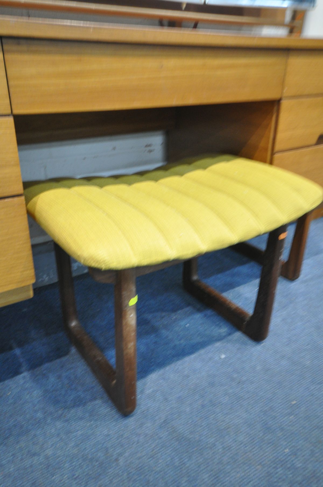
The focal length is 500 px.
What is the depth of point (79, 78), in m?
1.025
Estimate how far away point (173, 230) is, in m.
0.983
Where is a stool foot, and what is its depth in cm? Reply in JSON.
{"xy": [123, 335], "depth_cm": 105.5}
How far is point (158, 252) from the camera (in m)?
0.945
